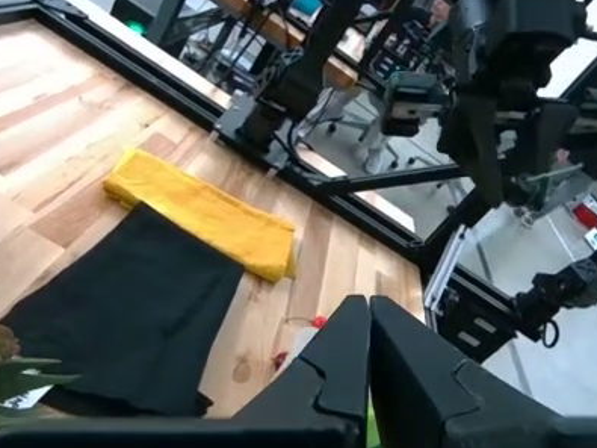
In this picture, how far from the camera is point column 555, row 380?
Estimated at 112 inches.
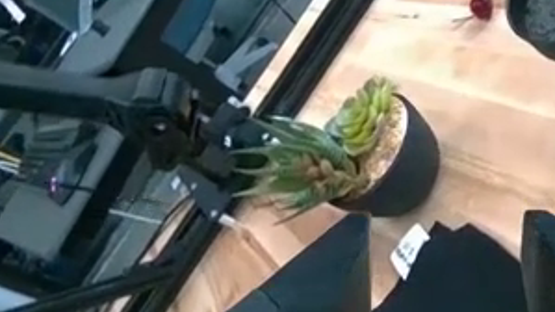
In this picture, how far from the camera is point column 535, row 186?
Estimated at 15 inches.
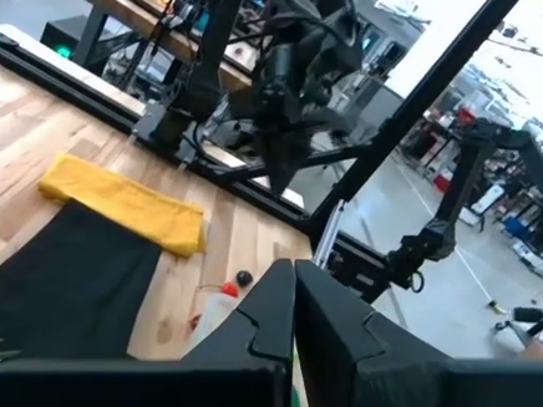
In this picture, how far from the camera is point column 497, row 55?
Estimated at 181 inches.
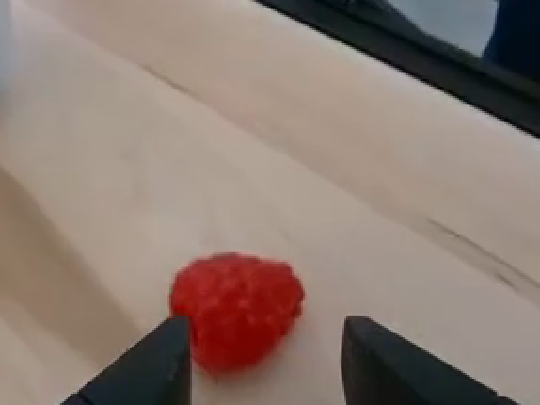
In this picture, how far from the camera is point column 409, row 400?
Estimated at 3 inches.
